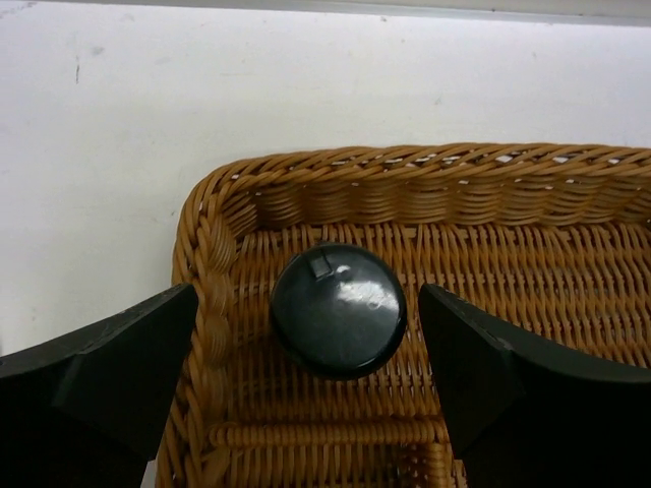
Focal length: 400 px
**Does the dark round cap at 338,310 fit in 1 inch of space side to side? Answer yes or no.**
no

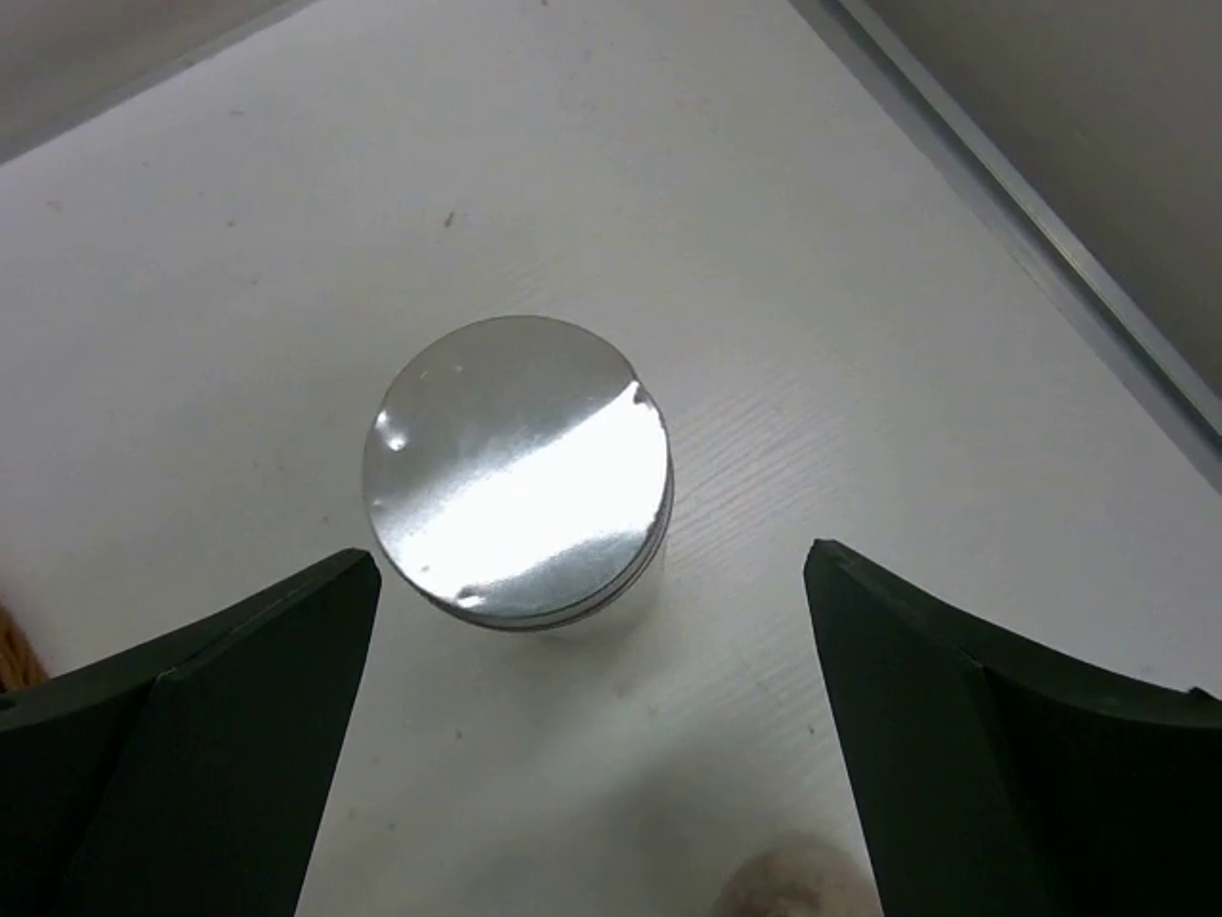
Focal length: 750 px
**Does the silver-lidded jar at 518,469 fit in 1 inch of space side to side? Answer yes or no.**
no

